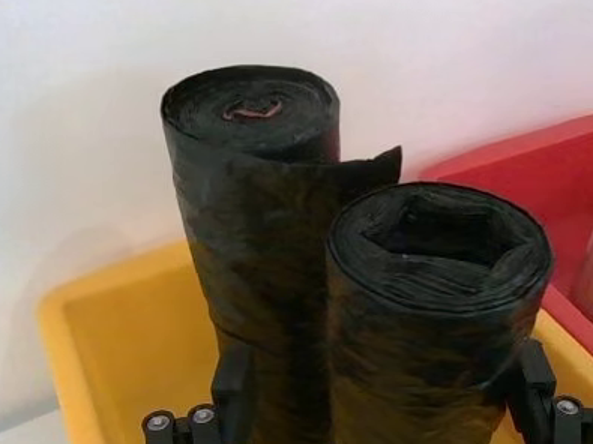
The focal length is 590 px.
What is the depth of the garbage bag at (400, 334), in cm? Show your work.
Actual size ≈ 4.4 cm
Opposite edges: (328, 334), (529, 334)
Size in the image = 529 - 328 = 201 px
Depth = focal length · actual size / size in the image = 590 · 4.4 / 201 = 12.9 cm
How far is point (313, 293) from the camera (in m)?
0.178
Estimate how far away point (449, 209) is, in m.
0.134
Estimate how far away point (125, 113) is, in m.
0.225
